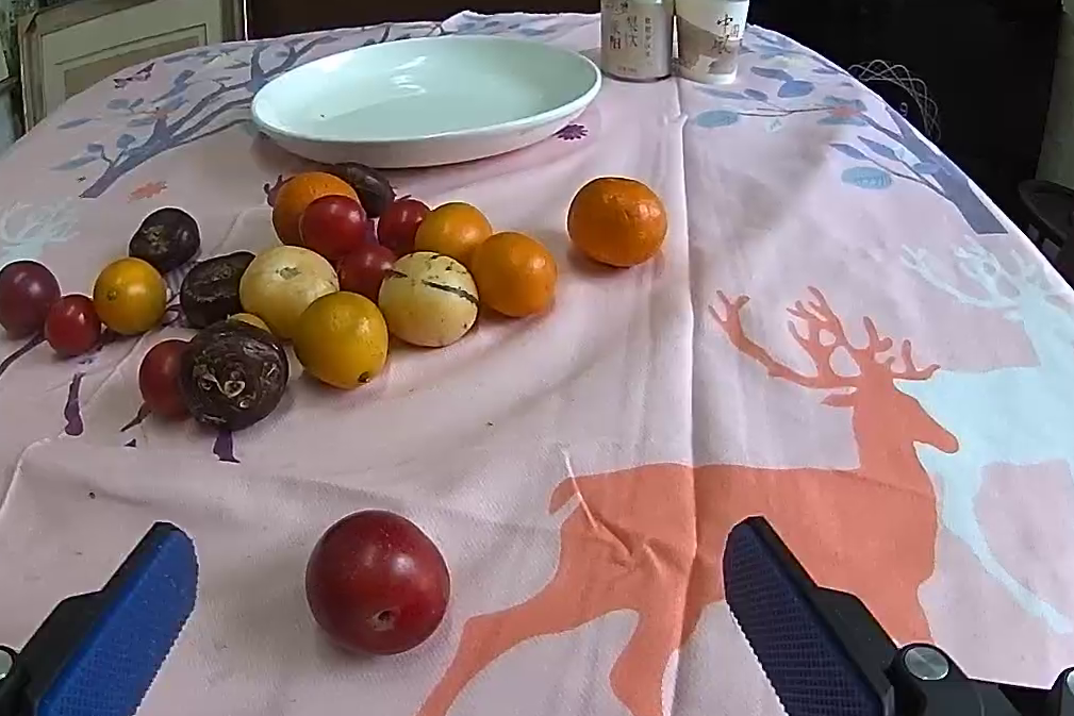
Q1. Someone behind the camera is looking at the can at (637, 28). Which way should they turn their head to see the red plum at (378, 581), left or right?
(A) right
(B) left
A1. (B) left

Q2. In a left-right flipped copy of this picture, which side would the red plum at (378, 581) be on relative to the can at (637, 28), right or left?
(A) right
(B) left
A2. (A) right

